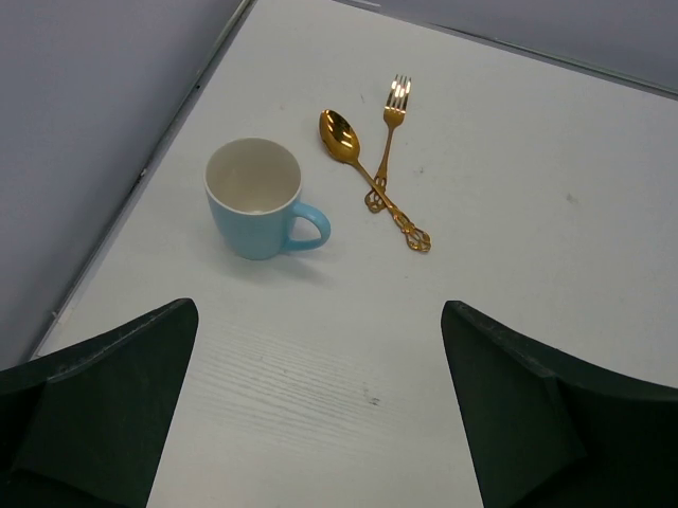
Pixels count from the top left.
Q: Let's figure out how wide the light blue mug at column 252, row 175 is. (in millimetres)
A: About 82 mm.
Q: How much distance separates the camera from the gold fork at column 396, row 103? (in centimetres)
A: About 53.3 cm.
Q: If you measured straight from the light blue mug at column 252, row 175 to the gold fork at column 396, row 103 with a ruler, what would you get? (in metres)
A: About 0.248 m.
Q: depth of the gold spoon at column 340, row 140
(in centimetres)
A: About 47.4 cm.
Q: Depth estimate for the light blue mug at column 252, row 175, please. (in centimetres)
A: About 38.6 cm.
